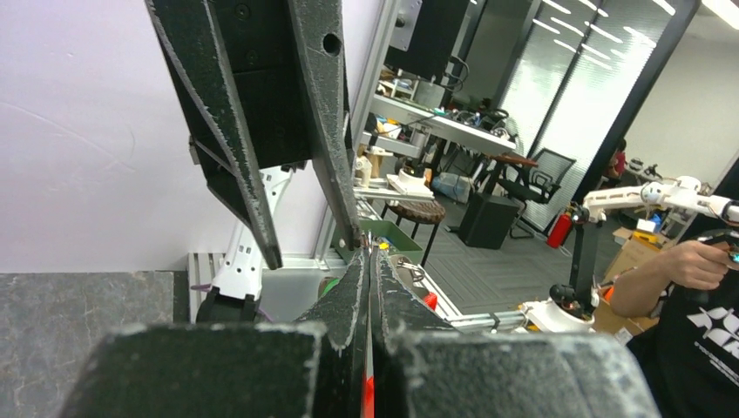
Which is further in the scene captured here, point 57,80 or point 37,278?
point 37,278

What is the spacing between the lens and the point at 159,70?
62.9cm

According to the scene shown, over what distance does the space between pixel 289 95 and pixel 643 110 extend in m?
4.868

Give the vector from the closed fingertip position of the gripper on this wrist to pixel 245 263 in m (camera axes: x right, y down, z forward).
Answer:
(-0.178, 0.055, 0.371)

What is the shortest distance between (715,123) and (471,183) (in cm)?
233.2

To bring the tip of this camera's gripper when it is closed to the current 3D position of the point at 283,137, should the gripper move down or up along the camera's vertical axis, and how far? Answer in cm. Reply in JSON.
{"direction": "up", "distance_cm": 5.6}

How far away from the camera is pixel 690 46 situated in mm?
3693

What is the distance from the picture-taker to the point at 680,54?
147.55 inches

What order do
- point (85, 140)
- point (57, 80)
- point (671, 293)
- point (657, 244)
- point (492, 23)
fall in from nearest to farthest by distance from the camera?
point (57, 80)
point (85, 140)
point (671, 293)
point (657, 244)
point (492, 23)

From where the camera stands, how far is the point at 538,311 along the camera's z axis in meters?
0.919

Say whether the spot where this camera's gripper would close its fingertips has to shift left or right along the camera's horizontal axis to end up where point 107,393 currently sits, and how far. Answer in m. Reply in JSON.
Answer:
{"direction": "left", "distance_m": 0.020}

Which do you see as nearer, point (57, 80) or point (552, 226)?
point (57, 80)

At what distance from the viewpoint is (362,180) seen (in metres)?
1.428

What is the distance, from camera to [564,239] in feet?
13.012

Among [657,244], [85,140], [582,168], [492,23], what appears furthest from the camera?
[492,23]

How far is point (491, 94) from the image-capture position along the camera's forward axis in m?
4.690

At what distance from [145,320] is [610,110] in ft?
14.002

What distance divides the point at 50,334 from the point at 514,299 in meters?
2.593

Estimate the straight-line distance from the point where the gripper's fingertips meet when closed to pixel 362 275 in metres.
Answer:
0.037

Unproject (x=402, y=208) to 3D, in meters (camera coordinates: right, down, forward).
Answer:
(0.116, -0.006, 1.646)

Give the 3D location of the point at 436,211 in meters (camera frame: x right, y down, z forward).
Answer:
(0.279, 0.006, 1.741)

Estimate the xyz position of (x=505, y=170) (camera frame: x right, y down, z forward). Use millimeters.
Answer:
(1361, -418, 3956)

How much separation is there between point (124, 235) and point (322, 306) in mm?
800

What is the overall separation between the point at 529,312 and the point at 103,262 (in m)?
0.947

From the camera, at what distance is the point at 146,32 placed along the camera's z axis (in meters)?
0.597

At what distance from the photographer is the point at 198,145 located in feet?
0.564

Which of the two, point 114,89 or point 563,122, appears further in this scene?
point 563,122
